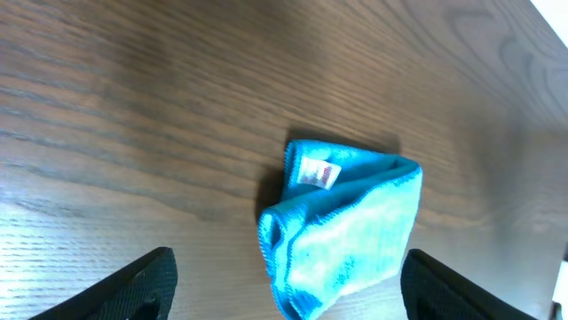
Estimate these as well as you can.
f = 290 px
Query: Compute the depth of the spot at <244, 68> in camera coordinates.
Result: Approx. 20.4 cm
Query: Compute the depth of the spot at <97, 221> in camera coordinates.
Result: Approx. 17.0 cm
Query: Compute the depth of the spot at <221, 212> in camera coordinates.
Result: Approx. 21.0 cm
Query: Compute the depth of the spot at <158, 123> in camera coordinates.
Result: Approx. 18.0 cm
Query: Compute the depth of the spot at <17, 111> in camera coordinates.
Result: Approx. 14.4 cm
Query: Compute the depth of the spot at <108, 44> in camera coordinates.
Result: Approx. 16.0 cm
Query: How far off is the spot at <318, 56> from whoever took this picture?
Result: Approx. 23.6 cm
